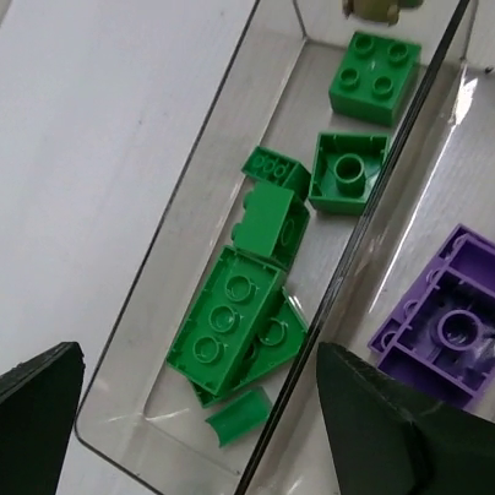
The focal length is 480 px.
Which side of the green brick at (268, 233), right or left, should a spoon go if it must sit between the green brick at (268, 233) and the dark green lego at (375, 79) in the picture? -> Right
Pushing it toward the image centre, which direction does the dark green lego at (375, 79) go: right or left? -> Left
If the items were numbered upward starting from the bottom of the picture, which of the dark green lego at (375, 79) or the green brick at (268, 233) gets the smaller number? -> The green brick
